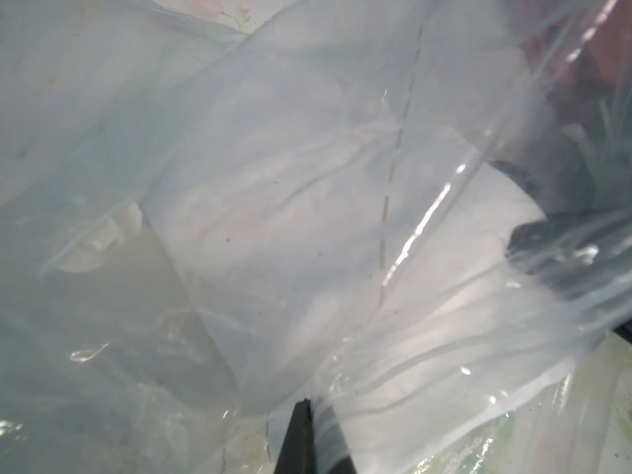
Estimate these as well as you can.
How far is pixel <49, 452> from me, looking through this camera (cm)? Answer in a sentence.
In camera coordinates, pixel <49, 452> has a depth of 13.6cm.
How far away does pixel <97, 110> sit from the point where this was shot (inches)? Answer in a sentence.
The estimated depth of pixel <97, 110> from the camera is 7.7in.
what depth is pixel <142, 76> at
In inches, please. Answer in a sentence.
Along the camera's viewing axis, pixel <142, 76> is 8.2in out.
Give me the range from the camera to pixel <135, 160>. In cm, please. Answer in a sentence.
From the viewpoint of this photo, pixel <135, 160> is 18.9cm away.
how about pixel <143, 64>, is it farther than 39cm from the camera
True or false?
false
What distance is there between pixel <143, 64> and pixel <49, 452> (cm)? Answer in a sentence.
The real-world distance between pixel <143, 64> and pixel <49, 452> is approximately 24.7cm.
